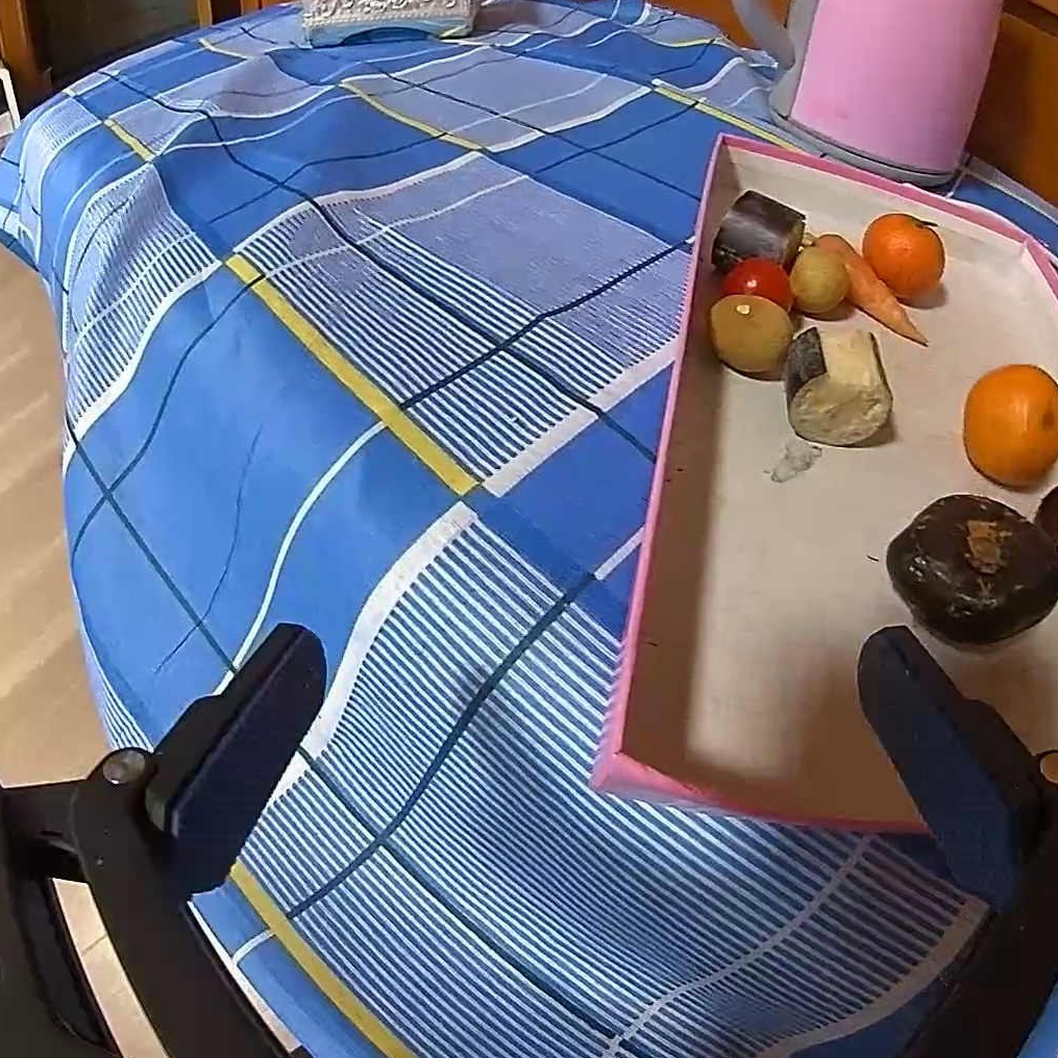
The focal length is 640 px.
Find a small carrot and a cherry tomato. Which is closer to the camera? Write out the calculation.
Small carrot: pixel (869, 294), depth ~ 24.3 cm
Cherry tomato: pixel (765, 279), depth ~ 21.9 cm
Depths: 21.9 < 24.3
Closer to the camera: cherry tomato
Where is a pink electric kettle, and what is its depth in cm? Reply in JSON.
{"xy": [882, 49], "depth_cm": 30.4}
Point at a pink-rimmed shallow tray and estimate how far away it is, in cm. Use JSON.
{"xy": [760, 581], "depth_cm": 16.3}
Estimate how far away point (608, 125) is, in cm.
36.3
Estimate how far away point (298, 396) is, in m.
0.192
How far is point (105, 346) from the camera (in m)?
0.229
